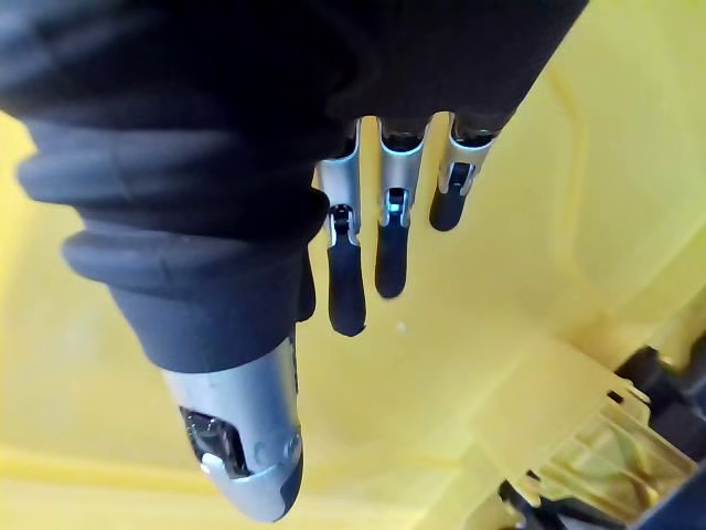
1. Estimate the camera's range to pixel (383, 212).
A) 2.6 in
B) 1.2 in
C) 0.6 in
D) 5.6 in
D
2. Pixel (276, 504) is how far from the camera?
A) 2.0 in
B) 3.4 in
B
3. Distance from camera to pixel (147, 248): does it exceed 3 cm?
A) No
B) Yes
B
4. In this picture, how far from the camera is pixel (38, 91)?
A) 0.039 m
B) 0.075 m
A
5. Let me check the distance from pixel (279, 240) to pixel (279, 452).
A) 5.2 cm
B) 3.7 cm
A
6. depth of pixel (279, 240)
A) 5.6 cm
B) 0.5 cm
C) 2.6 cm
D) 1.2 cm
A
